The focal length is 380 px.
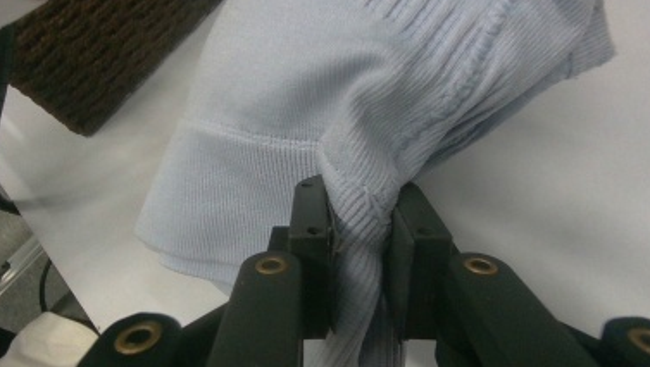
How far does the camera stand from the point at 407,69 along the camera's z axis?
0.305ft

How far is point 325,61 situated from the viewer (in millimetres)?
98

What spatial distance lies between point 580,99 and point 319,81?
0.568 ft

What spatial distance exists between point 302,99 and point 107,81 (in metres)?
0.278

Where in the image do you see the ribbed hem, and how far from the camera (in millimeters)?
[362, 214], 85 millimeters

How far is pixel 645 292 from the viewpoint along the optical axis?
0.154m

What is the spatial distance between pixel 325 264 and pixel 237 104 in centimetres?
6.1

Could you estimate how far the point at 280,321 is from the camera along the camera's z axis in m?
0.056

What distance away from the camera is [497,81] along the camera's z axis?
0.092 metres

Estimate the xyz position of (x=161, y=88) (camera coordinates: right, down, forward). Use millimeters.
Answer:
(-142, -82, 321)

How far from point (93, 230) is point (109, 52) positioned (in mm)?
146

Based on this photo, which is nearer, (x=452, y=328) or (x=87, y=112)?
(x=452, y=328)

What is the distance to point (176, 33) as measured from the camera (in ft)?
1.108

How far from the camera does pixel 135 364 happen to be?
0.050m

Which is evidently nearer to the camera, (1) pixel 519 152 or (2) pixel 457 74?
(2) pixel 457 74

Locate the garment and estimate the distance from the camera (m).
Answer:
[297, 76], 0.102 m

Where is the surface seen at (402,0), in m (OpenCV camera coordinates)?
(0.020, -0.048, 0.098)

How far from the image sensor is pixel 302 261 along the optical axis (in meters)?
0.074
